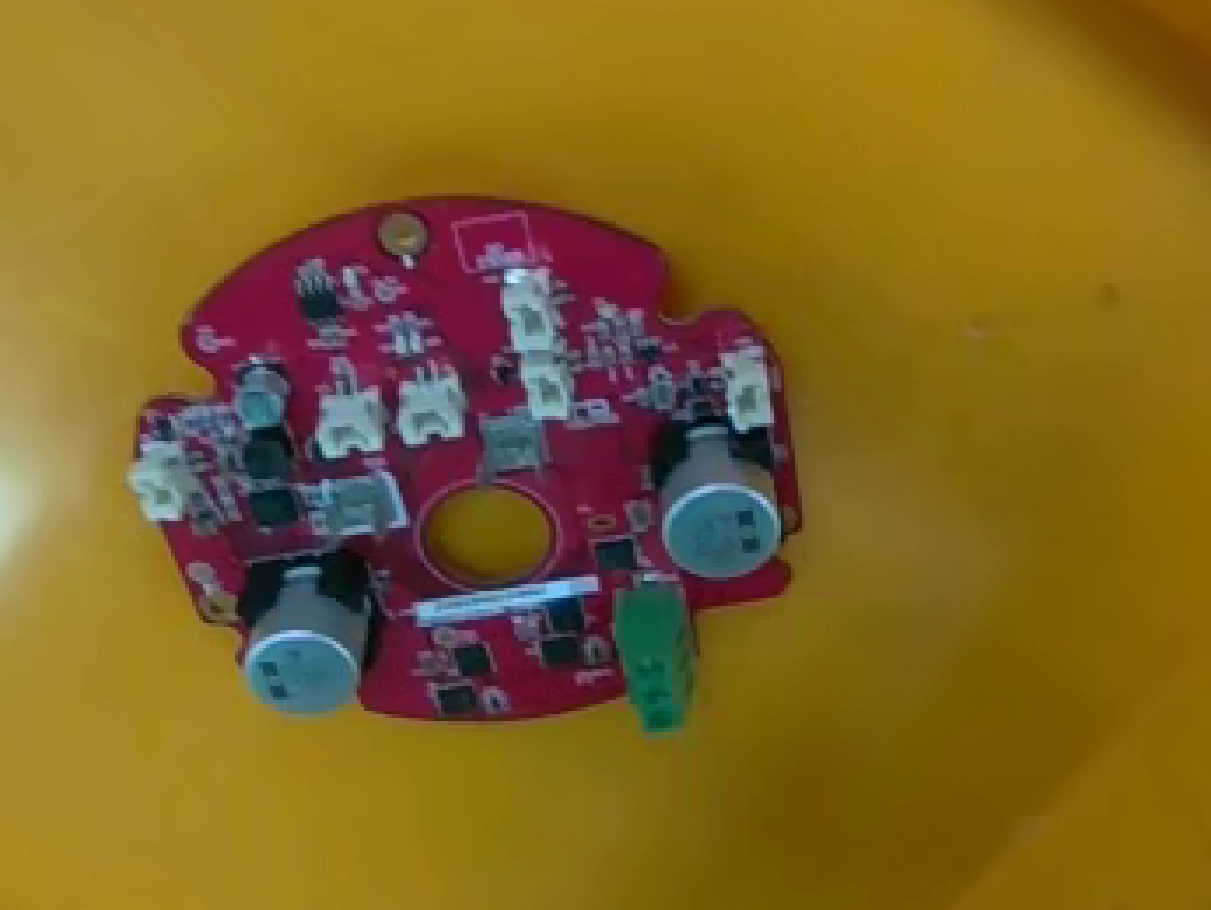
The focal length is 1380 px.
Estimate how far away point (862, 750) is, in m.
0.23
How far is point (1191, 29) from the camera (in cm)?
18.0
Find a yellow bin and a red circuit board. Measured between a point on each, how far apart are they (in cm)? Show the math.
Yellow bin: pixel (964, 22), depth ~ 18.4 cm
Red circuit board: pixel (344, 309), depth ~ 18.1 cm
Gap in the image plane ~ 9.1 cm
Depth gap = 18.4 - 18.1 = 0.3 cm
Total distance = sqrt(gap in the image plane**2 + depth gap**2) = sqrt(9.1**2 + 0.3**2) = 9.1 cm
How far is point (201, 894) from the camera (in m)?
0.23
